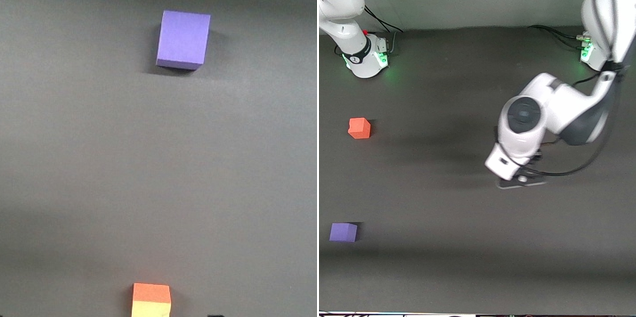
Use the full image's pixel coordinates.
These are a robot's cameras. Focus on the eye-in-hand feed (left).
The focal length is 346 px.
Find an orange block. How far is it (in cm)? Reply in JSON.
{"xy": [150, 310], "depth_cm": 54.4}
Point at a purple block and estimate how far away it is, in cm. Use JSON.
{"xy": [182, 39], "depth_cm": 45.5}
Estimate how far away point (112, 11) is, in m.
0.499
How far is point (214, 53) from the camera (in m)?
0.504
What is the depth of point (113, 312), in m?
0.613
